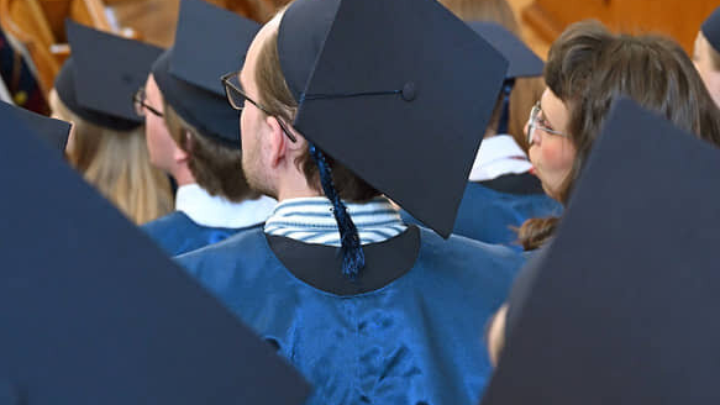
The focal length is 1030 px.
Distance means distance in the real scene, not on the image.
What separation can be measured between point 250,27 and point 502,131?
819 millimetres

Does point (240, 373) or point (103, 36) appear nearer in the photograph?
point (240, 373)

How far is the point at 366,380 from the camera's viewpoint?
1598mm

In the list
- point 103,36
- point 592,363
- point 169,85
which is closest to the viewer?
point 592,363

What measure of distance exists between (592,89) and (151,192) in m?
1.47

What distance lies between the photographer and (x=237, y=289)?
165 centimetres

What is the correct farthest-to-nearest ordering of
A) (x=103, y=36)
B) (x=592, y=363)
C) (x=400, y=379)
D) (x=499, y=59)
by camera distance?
(x=103, y=36) > (x=499, y=59) > (x=400, y=379) > (x=592, y=363)

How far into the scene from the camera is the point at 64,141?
172cm

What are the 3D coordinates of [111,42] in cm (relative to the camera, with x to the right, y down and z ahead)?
(-69, -45, 293)

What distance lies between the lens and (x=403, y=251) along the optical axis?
1677 mm

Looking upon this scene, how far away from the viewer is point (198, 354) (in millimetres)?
1078

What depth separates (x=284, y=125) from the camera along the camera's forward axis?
1.64m

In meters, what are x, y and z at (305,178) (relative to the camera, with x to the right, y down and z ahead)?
(-0.09, -0.04, 1.68)

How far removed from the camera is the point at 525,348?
95 cm

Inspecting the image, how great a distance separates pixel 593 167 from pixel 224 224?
1544 millimetres

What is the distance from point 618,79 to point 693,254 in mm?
858

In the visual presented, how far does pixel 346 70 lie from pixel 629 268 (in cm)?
73

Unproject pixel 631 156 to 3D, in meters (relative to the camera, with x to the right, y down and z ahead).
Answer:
(0.26, -0.05, 1.00)

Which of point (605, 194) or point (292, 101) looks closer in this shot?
point (605, 194)

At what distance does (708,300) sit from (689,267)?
1.4 inches

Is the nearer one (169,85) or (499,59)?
(499,59)

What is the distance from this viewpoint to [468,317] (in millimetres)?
1666

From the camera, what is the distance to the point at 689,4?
4.43 m
